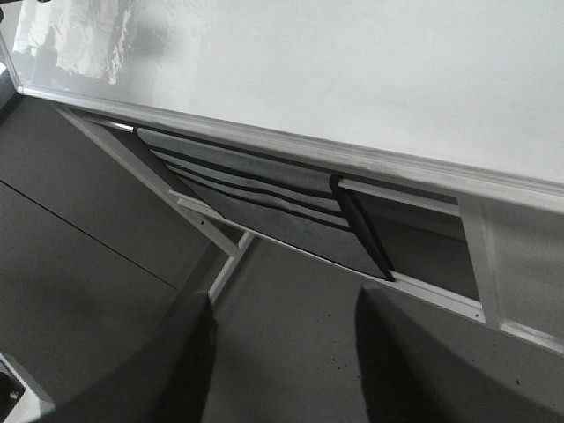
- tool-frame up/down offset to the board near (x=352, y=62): up 5.6 centimeters
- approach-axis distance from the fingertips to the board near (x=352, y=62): 22.4 centimeters
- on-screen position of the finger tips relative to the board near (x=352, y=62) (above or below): below
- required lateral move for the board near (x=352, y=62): right
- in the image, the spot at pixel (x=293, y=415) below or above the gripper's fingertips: below
